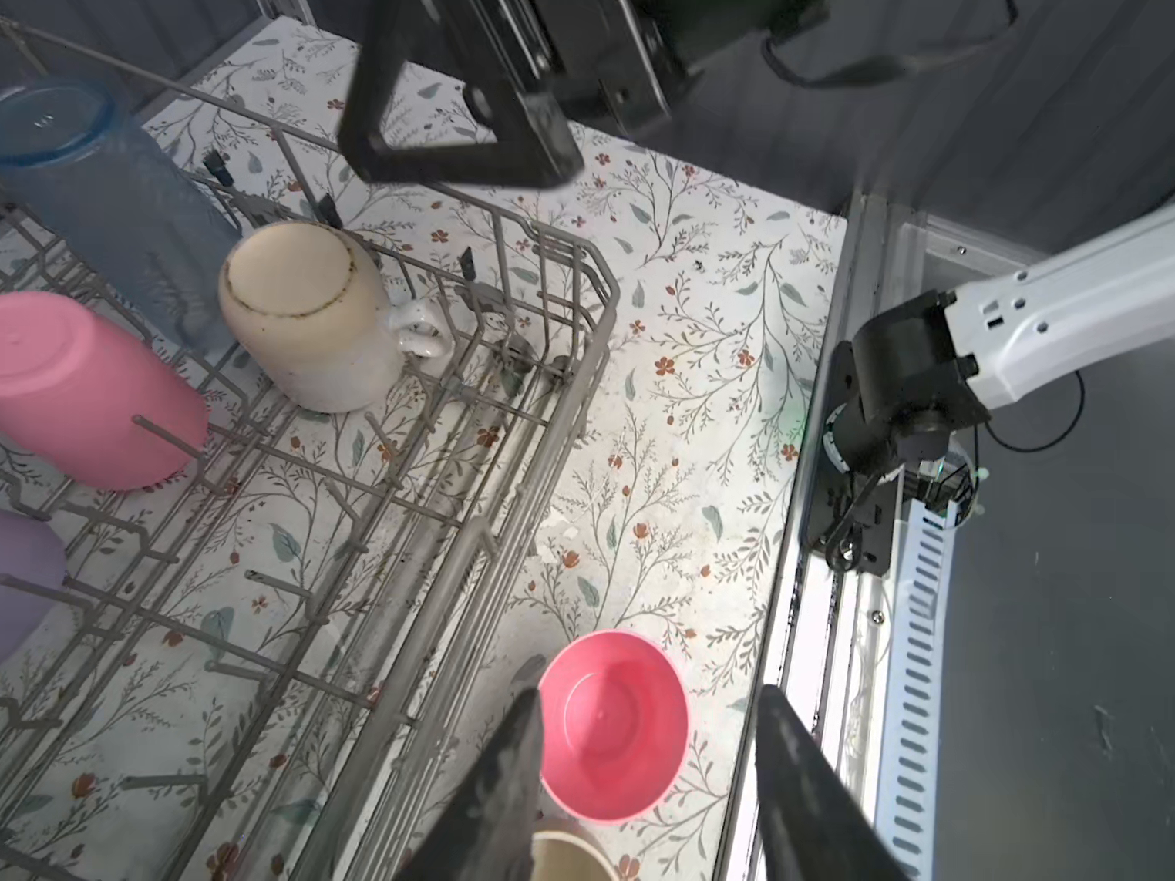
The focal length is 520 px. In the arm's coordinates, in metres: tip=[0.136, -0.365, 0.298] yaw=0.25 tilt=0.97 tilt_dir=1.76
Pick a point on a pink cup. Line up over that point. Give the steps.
Pink cup: pixel (58, 378)
Where the gripper would land: (604, 723)
Offset right in the picture ≈ -0.280 m
Offset up in the picture ≈ 0.143 m
Picture right, in the arm's axes = (cos(yaw), sin(yaw)) = (cos(0.25), sin(0.25)) = (0.969, 0.247)
Picture up, in the arm's axes = (-sin(yaw), cos(yaw)) = (-0.247, 0.969)
Move = offset right * picture right + offset up * picture up = -0.280 * (0.969, 0.247) + 0.143 * (-0.247, 0.969) = (-0.307, 0.069) m
Target = tip + move = (0.136, -0.365) + (-0.307, 0.069) = (-0.171, -0.296) m
Distance to move = sqrt((-0.307)^2 + 0.069^2) = 0.315 m
Lined up before moving (within 0.02 m)? 0.315 >= 0.02, so no
